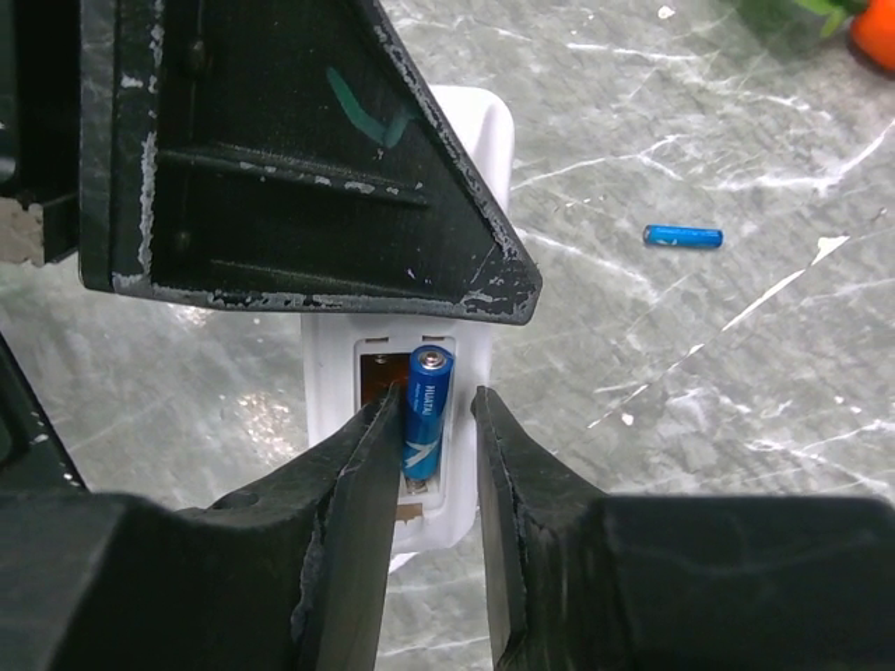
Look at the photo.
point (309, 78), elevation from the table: 21.4 cm.
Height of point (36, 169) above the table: 22.4 cm.
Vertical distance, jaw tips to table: 14.9 cm.
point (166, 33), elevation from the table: 23.1 cm.
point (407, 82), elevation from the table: 21.3 cm.
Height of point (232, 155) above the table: 21.3 cm.
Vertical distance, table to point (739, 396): 0.0 cm.
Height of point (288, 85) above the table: 21.4 cm.
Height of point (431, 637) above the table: 0.0 cm.
